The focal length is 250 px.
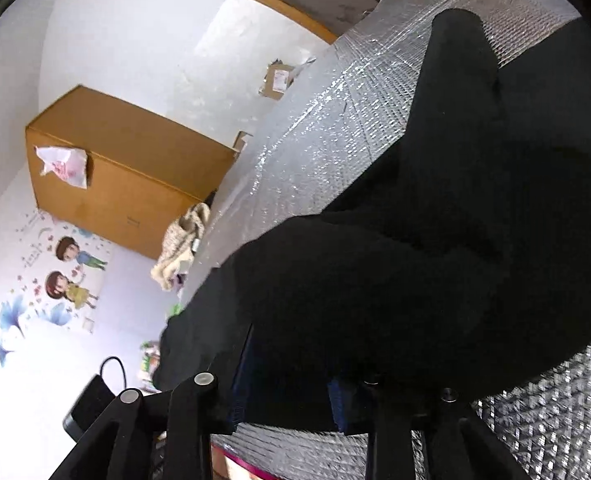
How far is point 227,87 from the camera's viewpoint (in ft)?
4.195

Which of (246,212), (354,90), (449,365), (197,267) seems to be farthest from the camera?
(197,267)

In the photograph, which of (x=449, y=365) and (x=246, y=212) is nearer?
(x=449, y=365)

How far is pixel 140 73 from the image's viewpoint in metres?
1.117

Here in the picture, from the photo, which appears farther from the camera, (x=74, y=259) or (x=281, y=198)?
(x=74, y=259)

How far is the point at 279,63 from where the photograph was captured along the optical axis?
3.702 ft

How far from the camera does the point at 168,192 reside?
3.965ft

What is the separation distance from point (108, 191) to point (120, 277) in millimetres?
676

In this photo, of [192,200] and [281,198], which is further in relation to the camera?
[192,200]

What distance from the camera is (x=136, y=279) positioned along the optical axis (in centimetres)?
158.3

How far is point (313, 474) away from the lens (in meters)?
0.087

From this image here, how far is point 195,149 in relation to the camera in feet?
4.722

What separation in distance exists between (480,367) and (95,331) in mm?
1887

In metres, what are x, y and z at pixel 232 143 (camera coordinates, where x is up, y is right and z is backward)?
(0.666, -0.423, -1.617)

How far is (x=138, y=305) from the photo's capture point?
4.932ft

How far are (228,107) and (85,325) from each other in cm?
169.9

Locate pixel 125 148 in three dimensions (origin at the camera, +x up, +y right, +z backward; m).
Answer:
(0.527, -0.921, -1.103)

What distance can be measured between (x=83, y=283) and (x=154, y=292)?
0.569 meters

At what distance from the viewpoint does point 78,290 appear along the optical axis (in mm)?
1258

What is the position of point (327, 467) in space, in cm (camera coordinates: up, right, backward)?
(-10.8, 1.6, -8.5)

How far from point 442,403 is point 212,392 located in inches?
2.69

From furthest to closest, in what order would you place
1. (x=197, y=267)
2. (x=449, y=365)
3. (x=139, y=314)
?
(x=139, y=314)
(x=197, y=267)
(x=449, y=365)

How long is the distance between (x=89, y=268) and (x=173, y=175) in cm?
98.8
